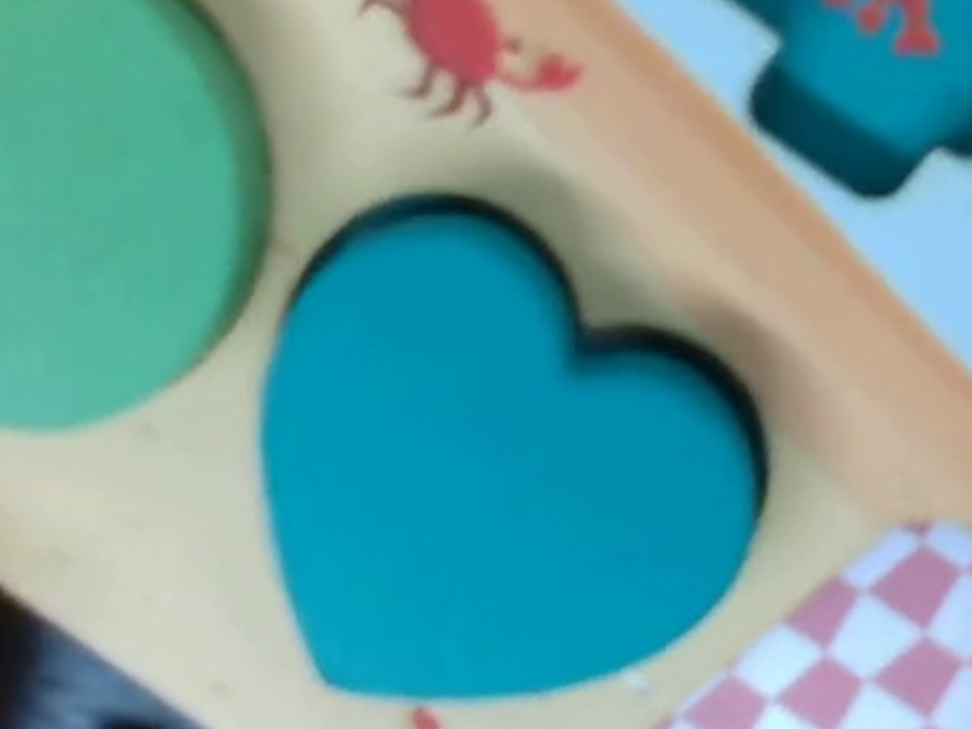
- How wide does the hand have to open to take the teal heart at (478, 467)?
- roughly 2.7 cm
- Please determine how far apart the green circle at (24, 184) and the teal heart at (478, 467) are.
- I'd say 2.9 cm.
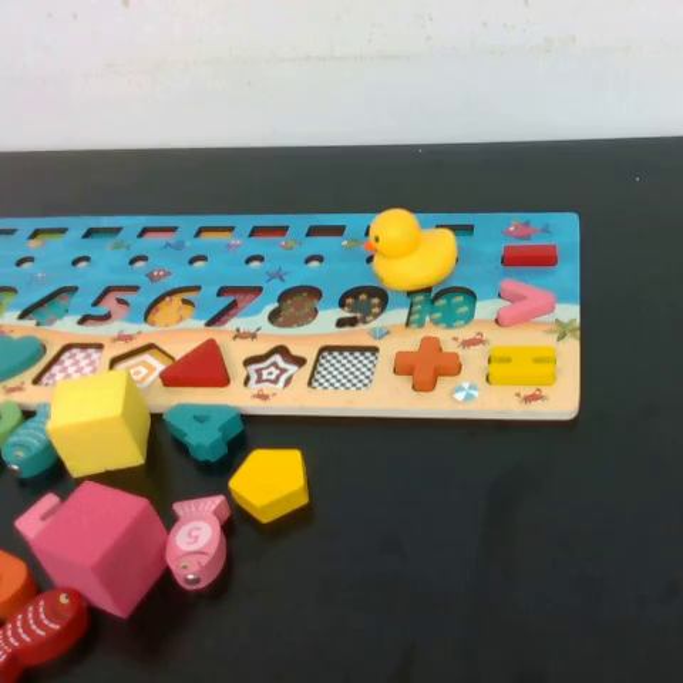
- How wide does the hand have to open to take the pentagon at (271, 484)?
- roughly 3.0 cm
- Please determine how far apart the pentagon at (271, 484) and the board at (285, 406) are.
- I'd say 5.6 cm.
